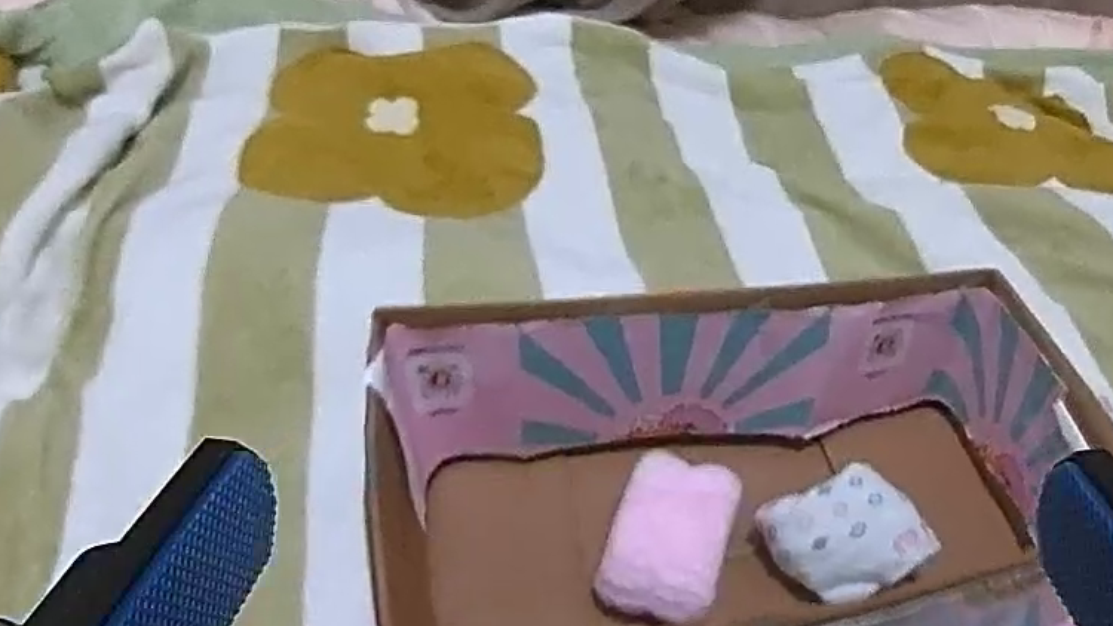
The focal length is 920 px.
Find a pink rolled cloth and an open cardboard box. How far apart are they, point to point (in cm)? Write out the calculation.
Pink rolled cloth: at (667, 533), depth: about 38.1 cm
Open cardboard box: at (659, 384), depth: about 44.1 cm
Gap across the image: about 5.5 cm
Depth gap = 44.1 - 38.1 = 6.0 cm
Distance = sqrt(gap across the image^2 + depth gap^2) = sqrt(5.5^2 + 6.0^2) = 8.1 cm
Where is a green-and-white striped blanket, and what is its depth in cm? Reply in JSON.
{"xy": [441, 252], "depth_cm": 58.3}
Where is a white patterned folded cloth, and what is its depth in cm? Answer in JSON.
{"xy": [845, 528], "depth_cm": 39.1}
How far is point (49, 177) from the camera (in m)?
0.54
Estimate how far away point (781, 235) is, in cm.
66.3
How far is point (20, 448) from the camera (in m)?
0.40
